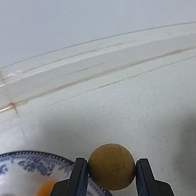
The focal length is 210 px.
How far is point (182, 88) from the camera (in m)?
0.352
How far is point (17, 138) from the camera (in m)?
0.265
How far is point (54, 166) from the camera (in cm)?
22.9
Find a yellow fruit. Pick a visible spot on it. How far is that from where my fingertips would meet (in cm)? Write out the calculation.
Where the fingertips would meet: pixel (111, 165), depth ≈ 13.1 cm
Yellow fruit: pixel (112, 167), depth ≈ 11.5 cm
Forward = object depth - fingertip depth = 11.5 - 13.1 = -1.6 cm
Right of the fingertips ≈ 0.1 cm
Down from the fingertips ≈ -0.3 cm
Straight-line distance = √(forward² + right² + down²) = √((-1.6)² + 0.1² + (-0.3)²) = 1.6 cm
